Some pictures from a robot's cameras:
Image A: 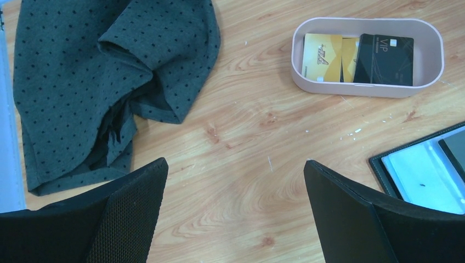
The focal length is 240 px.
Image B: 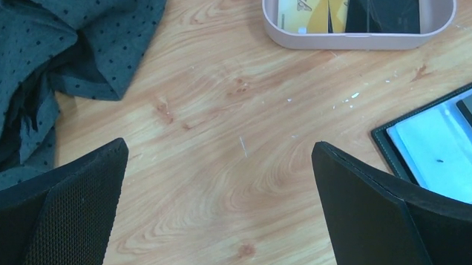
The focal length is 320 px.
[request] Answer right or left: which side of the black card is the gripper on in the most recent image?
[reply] left
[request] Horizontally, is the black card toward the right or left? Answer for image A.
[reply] right
